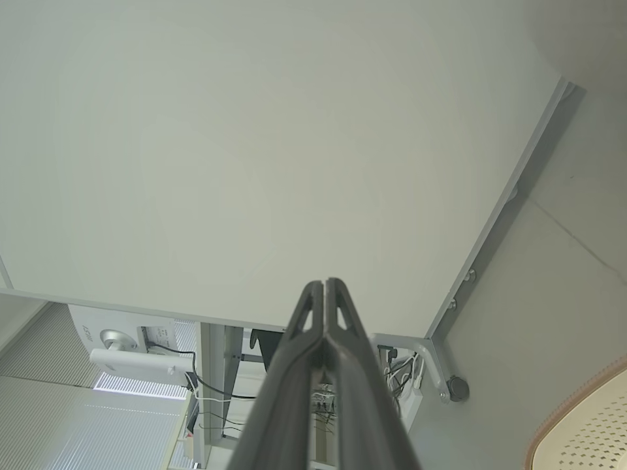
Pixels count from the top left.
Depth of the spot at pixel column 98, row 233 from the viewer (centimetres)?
77.9
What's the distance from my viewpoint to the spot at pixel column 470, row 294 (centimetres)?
90.5
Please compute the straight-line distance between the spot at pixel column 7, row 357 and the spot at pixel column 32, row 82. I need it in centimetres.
326.7
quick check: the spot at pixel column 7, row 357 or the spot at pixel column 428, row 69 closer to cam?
spot at pixel column 428, row 69
